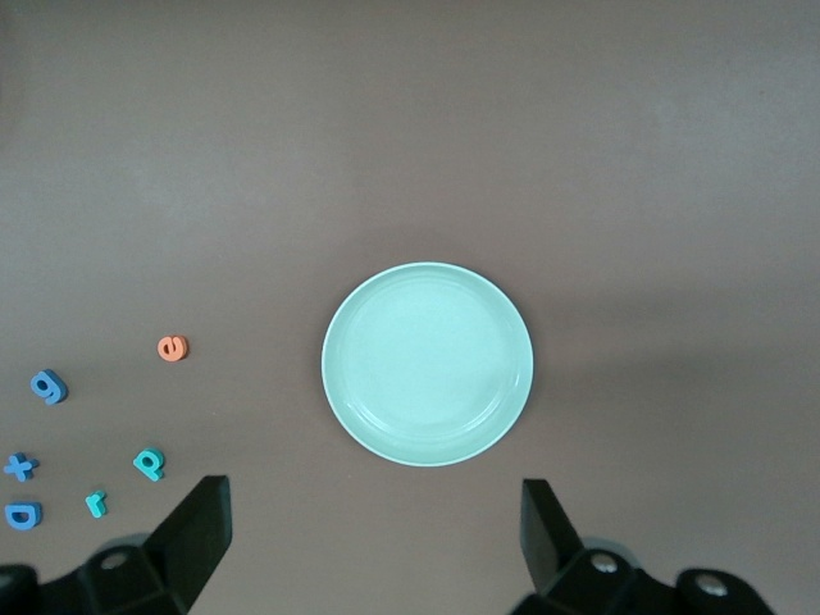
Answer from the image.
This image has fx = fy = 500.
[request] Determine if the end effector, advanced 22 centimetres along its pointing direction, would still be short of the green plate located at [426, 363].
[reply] Yes
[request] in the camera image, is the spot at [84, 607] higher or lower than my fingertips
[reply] Lower
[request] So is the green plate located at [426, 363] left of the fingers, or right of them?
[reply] Right
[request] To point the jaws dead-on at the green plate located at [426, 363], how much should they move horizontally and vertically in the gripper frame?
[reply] 2.6 centimetres right / 3.0 centimetres down
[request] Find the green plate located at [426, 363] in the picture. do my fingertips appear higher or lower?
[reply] Lower
